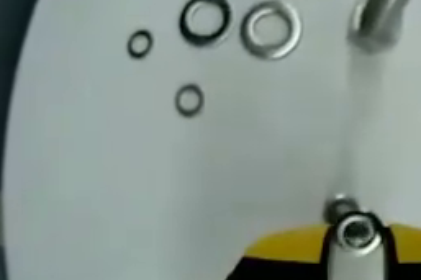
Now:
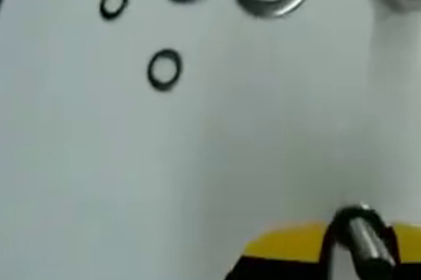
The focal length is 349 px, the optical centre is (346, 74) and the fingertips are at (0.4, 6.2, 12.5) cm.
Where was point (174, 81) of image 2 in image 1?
[197, 109]
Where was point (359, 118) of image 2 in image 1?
[342, 137]
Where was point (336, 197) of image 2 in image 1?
[332, 201]
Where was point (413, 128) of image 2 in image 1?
[384, 143]
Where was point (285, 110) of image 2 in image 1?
[285, 131]
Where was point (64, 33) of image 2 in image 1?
[95, 69]
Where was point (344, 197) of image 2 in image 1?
[342, 201]
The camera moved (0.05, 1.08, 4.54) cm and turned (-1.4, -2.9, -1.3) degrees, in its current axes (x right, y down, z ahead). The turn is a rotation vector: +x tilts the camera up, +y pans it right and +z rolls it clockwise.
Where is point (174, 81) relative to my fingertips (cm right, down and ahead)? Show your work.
Same point in image 1: (197, 109)
Lens distortion: large, but it mostly cancels out here
With the camera's turn undone = (197, 109) rotated by (1.4, 2.9, 1.3) degrees = (217, 97)
Shift in x = 217 − 174 = 43 px
Pixels from centre = 217 − 346 = -129 px
Depth = (focal length × move right − pixels from centre × move ahead) ÷ shift = (349 × 0.05 − (-129) × 4.54) ÷ 43 = (17.45 − (-585.66)) ÷ 43 = 603.11 ÷ 43 = 14.0 cm
Right of the camera ≈ -7.6 cm
Down from the camera ≈ 0.3 cm
From the fingertips = (right, down, depth) − fingertips = (-7.6, 0.3, 14.0) − (0.4, 6.2, 12.5) = (-8.0, -5.9, 1.5) cm
If I closed now, would that point be between the fingertips? no
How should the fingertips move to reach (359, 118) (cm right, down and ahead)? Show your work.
Same point in image 1: (342, 137)
Lens distortion: small
With the camera's turn undone = (342, 137) rotated by (1.4, 2.9, 1.3) degrees = (358, 128)
Shift in y = 128 − 118 = 10 px
Pixels from centre = 128 − 74 = 54 px
Depth = (focal length × move down − pixels from centre × move ahead) ÷ shift = (349 × 1.08 − 54 × 4.54) ÷ 10 = (376.92 − 245.16) ÷ 10 = 131.76 ÷ 10 = 13.2 cm
Right of the camera = (x − centre x) × depth ÷ focal length = (359 − 346) × 13.2 ÷ 349 = 0.5 cm
Down from the camera = (y − centre y) × depth ÷ focal length = (118 − 74) × 13.2 ÷ 349 = 1.7 cm
From the fingertips = (right, down, depth) − fingertips = (0.5, 1.7, 13.2) − (0.4, 6.2, 12.5) = (0.1, -4.5, 0.7) cm
If I closed now, would that point be between the fingertips? no
